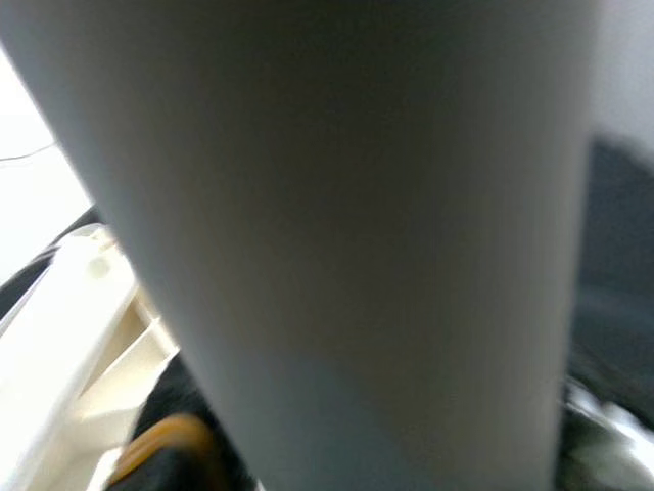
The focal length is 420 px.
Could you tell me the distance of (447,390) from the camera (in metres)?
0.060

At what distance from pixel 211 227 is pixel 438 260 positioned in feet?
0.094

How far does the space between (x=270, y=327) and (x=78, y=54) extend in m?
0.040

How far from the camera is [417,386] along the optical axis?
59 millimetres

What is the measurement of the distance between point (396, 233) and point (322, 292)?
0.040ft

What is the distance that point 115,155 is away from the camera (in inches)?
2.00

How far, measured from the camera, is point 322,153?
47 millimetres

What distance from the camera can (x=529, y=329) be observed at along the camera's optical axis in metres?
0.058

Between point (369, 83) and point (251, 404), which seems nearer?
point (369, 83)

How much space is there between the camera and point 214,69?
46 mm

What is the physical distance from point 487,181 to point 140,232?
0.046 m

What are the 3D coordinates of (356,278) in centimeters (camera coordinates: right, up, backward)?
(0.4, -0.5, -5.2)

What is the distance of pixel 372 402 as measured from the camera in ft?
0.202

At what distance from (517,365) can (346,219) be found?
0.113 feet

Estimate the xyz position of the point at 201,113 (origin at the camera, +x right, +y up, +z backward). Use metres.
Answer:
(-0.014, 0.015, -0.047)

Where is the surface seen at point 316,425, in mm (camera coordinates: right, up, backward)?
(-2, -29, -65)

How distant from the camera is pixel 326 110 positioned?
46 millimetres

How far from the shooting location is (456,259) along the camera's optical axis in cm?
5.1
